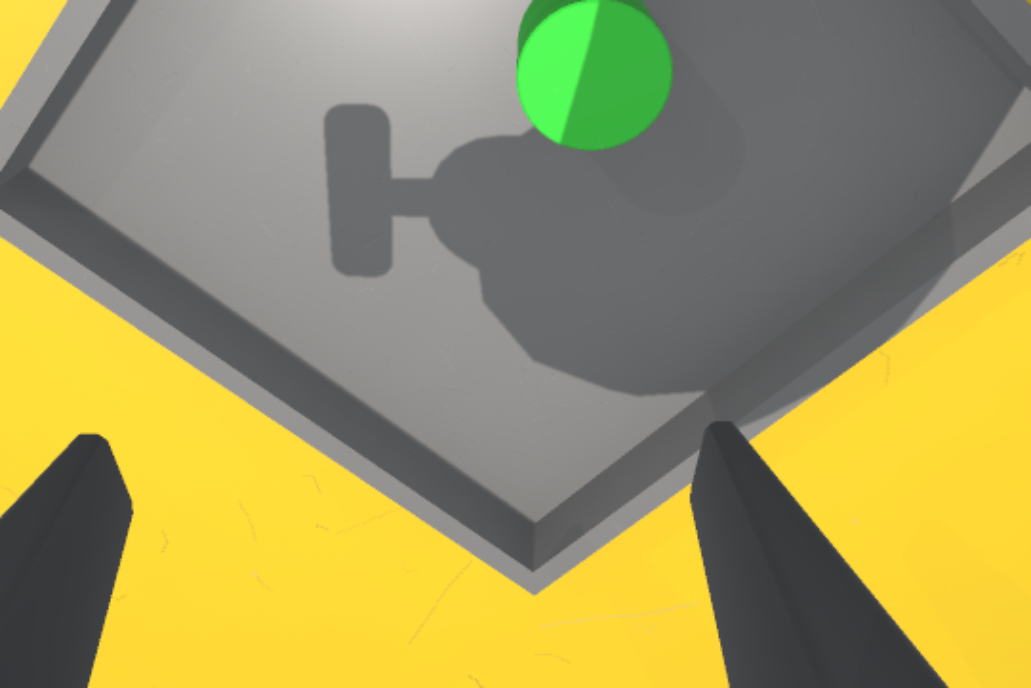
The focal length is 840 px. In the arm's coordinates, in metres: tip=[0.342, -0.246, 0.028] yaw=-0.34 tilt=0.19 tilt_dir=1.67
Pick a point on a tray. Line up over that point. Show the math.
Tray: pixel (404, 189)
Spot straight below the gripper: (460, 180)
Error right in the picture ≈ -0.013 m
Error up in the picture ≈ -0.002 m
Picture right, in the arm's axes = (cos(yaw), sin(yaw)) = (cos(-0.34), sin(-0.34)) = (0.943, -0.333)
Picture up, in the arm's axes = (-sin(yaw), cos(yaw)) = (0.333, 0.943)
Move = error right × picture right + error up × picture up = -0.013 × (0.943, -0.333) + (-0.002) × (0.333, 0.943) = (-0.013, 0.002) m
New position = tip + move = (0.342, -0.246) + (-0.013, 0.002) = (0.329, -0.244) m
Length of the move = √((-0.013)² + 0.002²) = 0.013 m
Lined up to begin with (within 0.02 m)? 0.013 < 0.02, so yes
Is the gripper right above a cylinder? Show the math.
Cylinder: pixel (591, 63)
Spot straight below the gripper: (460, 180)
Error right in the picture ≈ 0.027 m
Error up in the picture ≈ 0.036 m
Picture right, in the arm's axes = (cos(yaw), sin(yaw)) = (cos(-0.34), sin(-0.34)) = (0.943, -0.333)
Picture up, in the arm's axes = (-sin(yaw), cos(yaw)) = (0.333, 0.943)
Move = error right × picture right + error up × picture up = 0.027 × (0.943, -0.333) + 0.036 × (0.333, 0.943) = (0.037, 0.025) m
New position = tip + move = (0.342, -0.246) + (0.037, 0.025) = (0.379, -0.221) m
Length of the move = √(0.037² + 0.025²) = 0.045 m
Lined up (within 0.02 m)? 0.045 ≥ 0.02, so no
